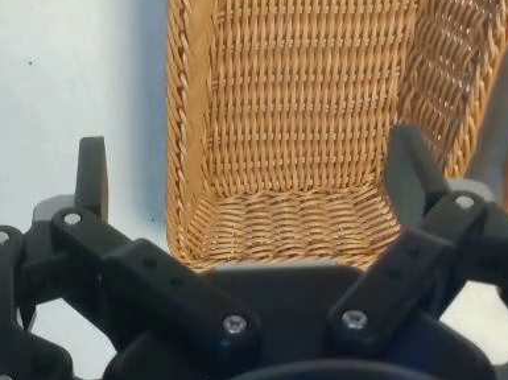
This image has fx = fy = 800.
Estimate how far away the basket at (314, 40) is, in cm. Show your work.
Real size: about 19.6 cm
Opposite edges: (168, 98), (486, 98)
Size in pixels = 486 - 168 = 318 px
Depth = focal length * real size / size in pixels = 800 * 19.6 / 318 = 49.3 cm
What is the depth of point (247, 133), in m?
0.569
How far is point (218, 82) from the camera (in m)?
0.536
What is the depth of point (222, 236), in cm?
59.8
